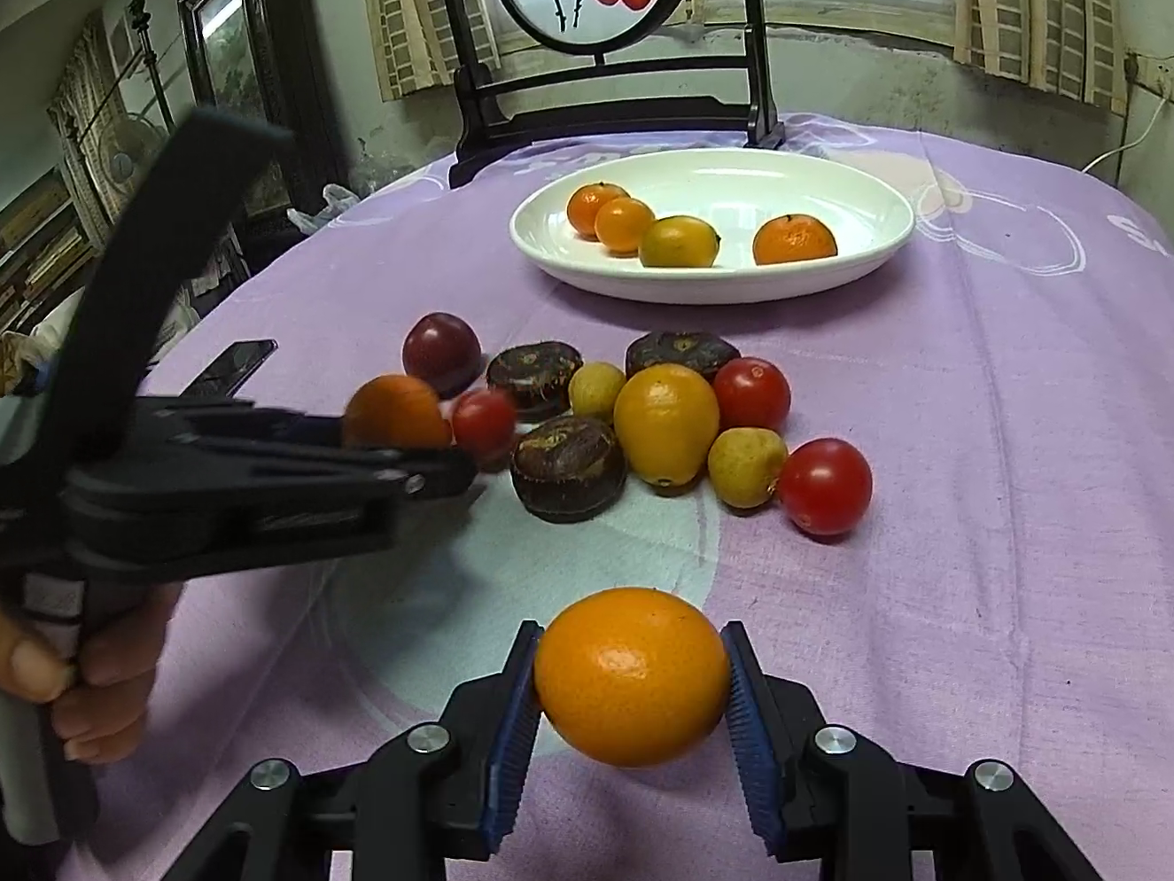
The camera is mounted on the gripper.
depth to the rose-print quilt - No rose-print quilt in this image.
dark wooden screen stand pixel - (604, 108)
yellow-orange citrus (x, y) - (631, 677)
